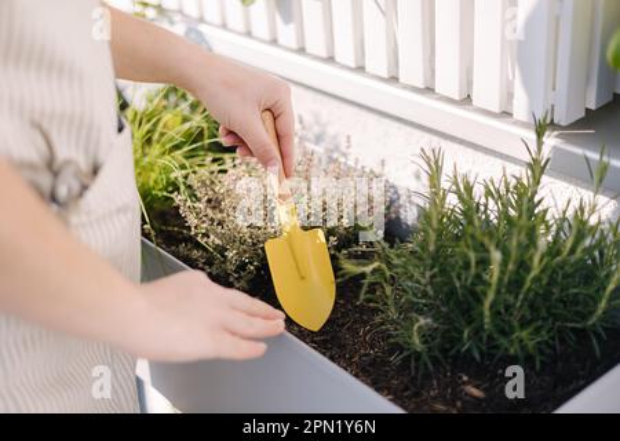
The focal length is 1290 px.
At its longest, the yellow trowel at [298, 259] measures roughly 24 cm.
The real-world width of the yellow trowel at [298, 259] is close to 6 cm.
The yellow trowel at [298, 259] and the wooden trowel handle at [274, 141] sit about 14 cm from each other.
